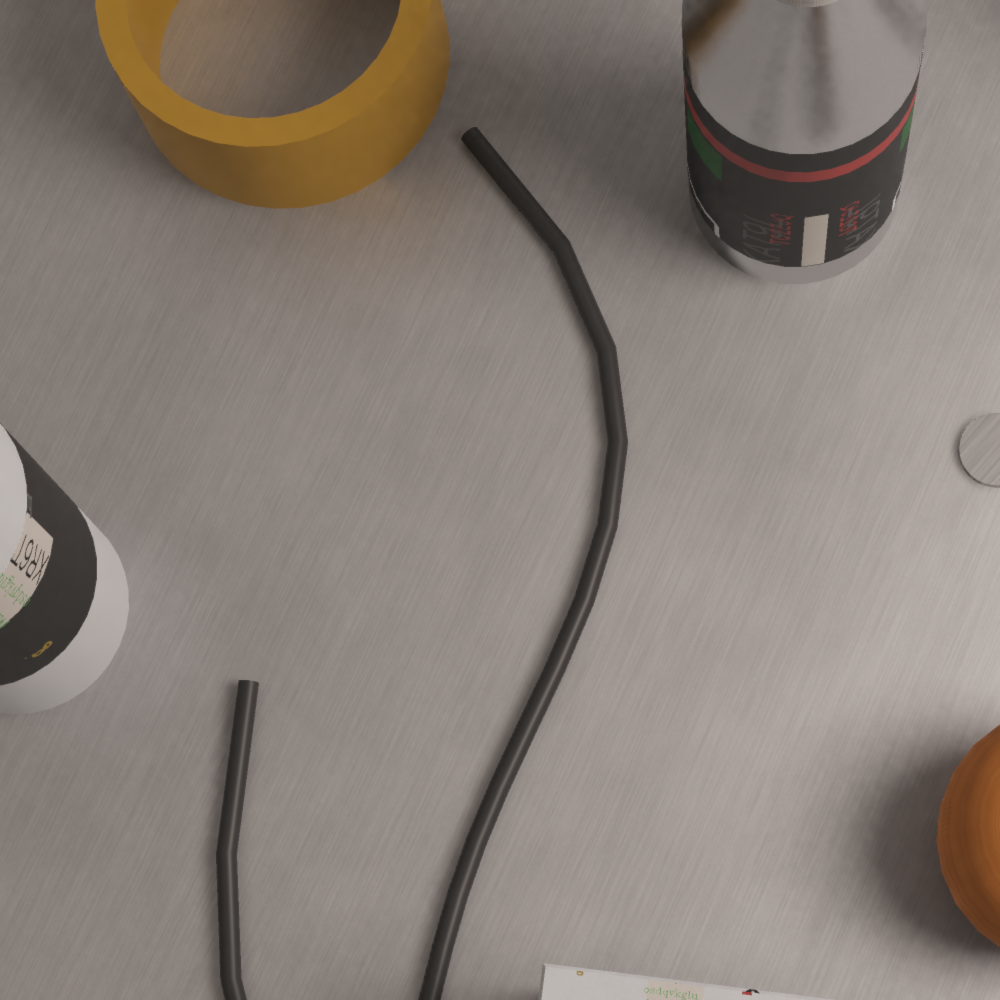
Can you measure the spot at pixel [693, 854] to the spot at pixel [729, 73]?
a: 21.0 cm
b: 31.3 cm
c: 46.6 cm
Answer:
a: 21.0 cm
Can you tell how far the spot at pixel [729, 73] is from the camera?
a: 66.2 cm
b: 33.2 cm
Answer:
a: 66.2 cm
Depth reading at the spot at pixel [598, 340]?
a: 144.8 cm
b: 77.2 cm
Answer:
b: 77.2 cm
